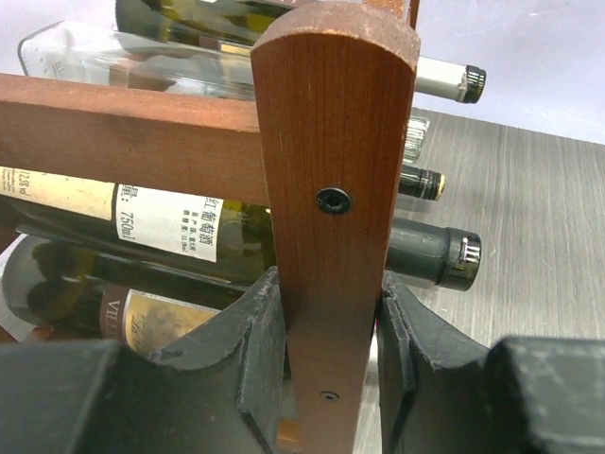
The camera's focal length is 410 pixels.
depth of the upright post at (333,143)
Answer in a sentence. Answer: From the viewpoint of this photo, the upright post at (333,143) is 7.8 cm away.
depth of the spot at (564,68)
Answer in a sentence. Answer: From the viewpoint of this photo, the spot at (564,68) is 48.6 cm away.
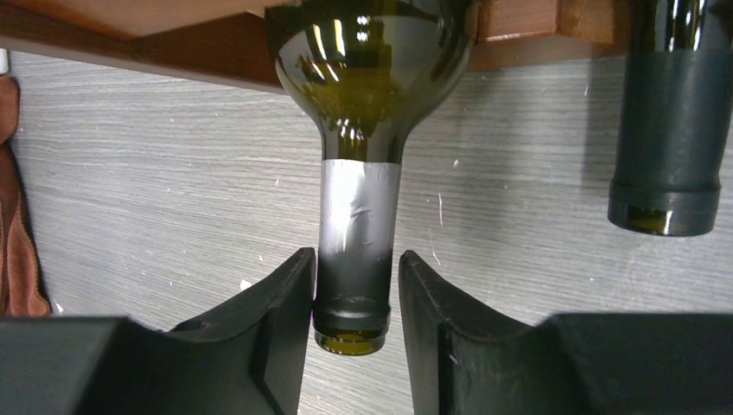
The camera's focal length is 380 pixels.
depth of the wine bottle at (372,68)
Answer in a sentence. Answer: From the viewpoint of this photo, the wine bottle at (372,68) is 10.5 cm away.
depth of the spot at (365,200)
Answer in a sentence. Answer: From the viewpoint of this photo, the spot at (365,200) is 12.1 cm away.
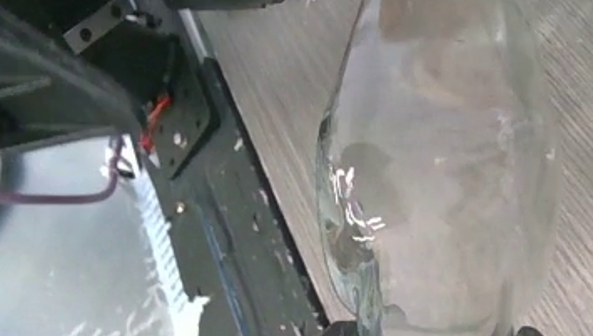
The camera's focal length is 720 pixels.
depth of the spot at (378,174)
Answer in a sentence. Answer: From the viewpoint of this photo, the spot at (378,174) is 14.5 cm away.
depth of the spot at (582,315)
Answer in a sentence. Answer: From the viewpoint of this photo, the spot at (582,315) is 28.3 cm away.
